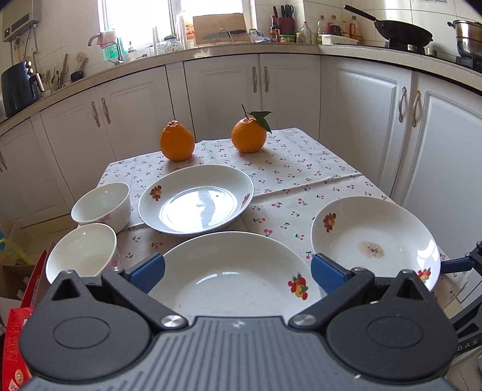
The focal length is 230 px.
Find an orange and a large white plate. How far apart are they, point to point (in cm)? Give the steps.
Orange: at (178, 143), depth ≈ 47.8 cm
Large white plate: at (195, 200), depth ≈ 37.9 cm
Gap across the image ≈ 14.2 cm
Depth gap = 47.8 - 37.9 = 9.9 cm
Total distance = √(gap across the image² + depth gap²) = √(14.2² + 9.9²) = 17.3 cm
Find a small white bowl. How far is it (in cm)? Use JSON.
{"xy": [87, 250], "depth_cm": 25.7}
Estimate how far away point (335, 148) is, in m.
1.21
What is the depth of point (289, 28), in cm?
119.5
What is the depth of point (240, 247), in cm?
26.0
